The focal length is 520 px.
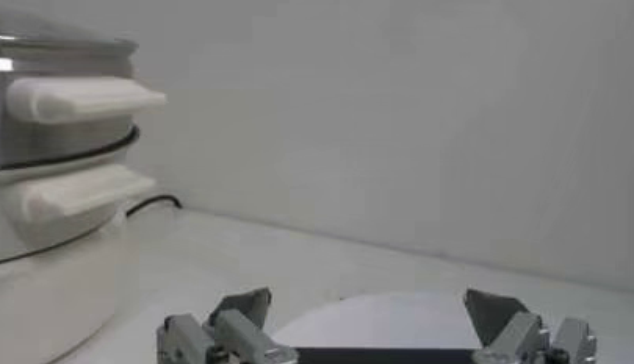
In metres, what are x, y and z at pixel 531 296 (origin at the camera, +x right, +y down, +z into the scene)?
(0.224, 0.119, 0.528)

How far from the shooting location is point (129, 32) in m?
0.684

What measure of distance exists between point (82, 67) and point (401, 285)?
1.166ft

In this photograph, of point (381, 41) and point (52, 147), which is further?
point (381, 41)

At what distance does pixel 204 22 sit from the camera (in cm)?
64.6

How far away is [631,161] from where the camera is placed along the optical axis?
1.700 ft

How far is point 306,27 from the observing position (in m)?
0.604

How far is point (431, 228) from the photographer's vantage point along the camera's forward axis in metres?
0.607

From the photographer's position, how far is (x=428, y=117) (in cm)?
57.8

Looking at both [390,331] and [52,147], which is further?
[390,331]

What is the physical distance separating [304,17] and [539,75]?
26.9 cm

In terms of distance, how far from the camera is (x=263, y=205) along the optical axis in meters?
0.674

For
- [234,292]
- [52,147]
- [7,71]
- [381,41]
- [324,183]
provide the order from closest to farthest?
[7,71]
[52,147]
[234,292]
[381,41]
[324,183]

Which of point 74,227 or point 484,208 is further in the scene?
point 484,208

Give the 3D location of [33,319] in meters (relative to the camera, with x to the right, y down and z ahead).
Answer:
(-0.179, 0.087, 0.336)

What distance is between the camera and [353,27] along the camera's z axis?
58.5 centimetres

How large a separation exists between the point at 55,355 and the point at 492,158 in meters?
0.448

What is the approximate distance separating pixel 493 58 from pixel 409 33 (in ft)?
0.312

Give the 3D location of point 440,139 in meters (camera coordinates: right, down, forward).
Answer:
(0.140, -0.048, 0.579)

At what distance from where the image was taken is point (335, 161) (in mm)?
628

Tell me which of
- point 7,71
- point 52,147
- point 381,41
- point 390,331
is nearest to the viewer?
point 7,71

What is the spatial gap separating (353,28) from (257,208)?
25.6cm

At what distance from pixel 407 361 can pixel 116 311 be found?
34.3 centimetres
